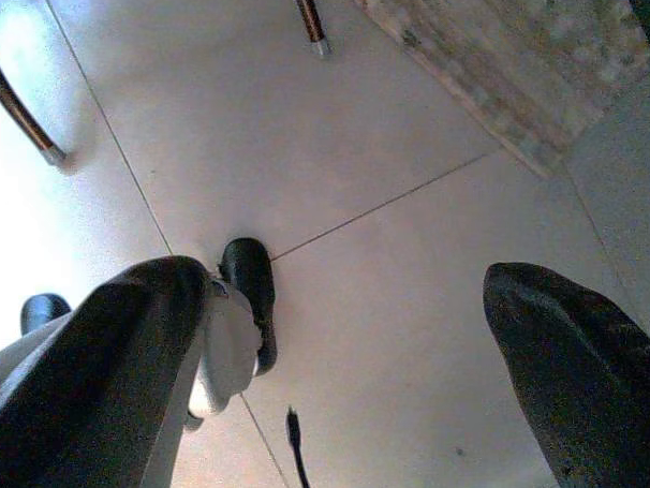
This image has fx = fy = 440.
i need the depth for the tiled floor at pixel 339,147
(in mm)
Around 622 millimeters
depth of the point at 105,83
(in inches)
Around 23 inches
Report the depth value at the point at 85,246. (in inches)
Around 24 inches
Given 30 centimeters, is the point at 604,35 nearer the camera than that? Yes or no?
No
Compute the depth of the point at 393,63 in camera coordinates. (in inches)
Around 25 inches
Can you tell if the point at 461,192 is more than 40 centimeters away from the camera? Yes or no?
Yes
